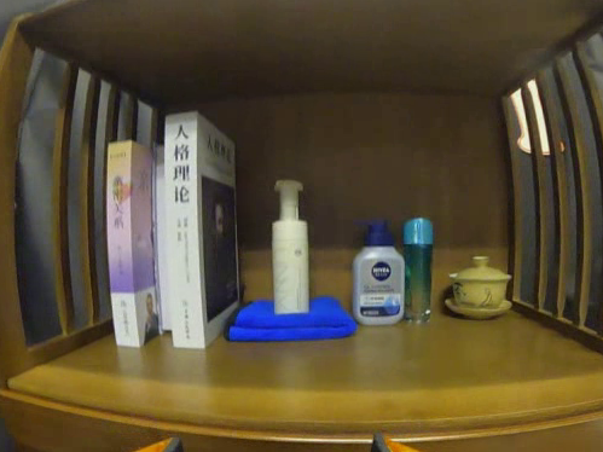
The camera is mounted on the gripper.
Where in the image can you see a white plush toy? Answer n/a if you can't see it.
n/a
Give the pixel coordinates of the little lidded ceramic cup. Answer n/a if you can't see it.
(480, 288)
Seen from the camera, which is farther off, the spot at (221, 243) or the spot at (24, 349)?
the spot at (221, 243)
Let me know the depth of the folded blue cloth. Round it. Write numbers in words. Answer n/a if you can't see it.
thirty-nine centimetres
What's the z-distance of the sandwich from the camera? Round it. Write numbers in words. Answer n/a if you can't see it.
n/a
